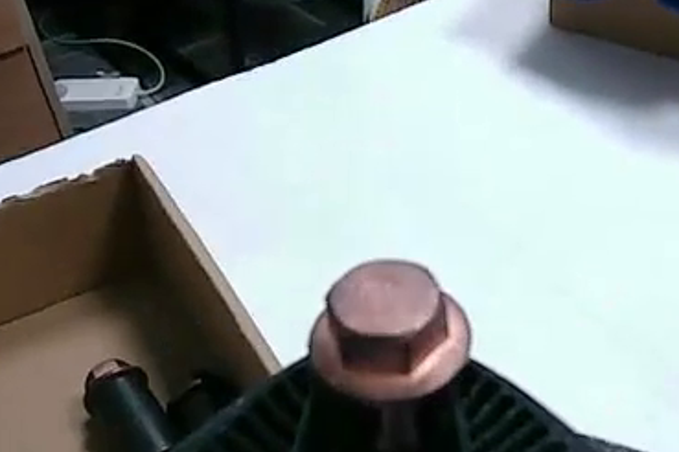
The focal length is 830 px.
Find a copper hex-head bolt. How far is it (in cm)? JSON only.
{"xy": [389, 339], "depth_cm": 10.9}
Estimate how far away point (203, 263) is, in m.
0.247
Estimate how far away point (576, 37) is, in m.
0.426
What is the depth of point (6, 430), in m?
0.259
